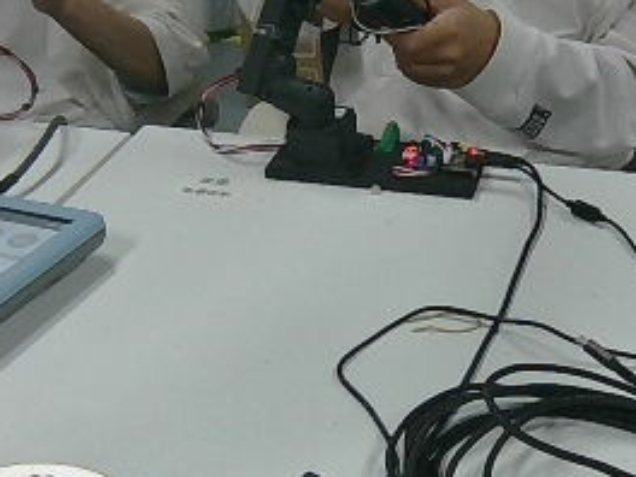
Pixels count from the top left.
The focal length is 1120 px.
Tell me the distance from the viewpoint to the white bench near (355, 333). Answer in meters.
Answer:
0.83 m
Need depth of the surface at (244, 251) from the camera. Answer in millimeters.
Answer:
939 mm
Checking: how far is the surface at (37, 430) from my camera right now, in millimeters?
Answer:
746 mm
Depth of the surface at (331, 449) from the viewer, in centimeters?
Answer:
72 cm
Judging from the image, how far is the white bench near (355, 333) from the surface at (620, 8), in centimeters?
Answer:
69 cm
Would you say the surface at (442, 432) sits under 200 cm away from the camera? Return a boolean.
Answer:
true
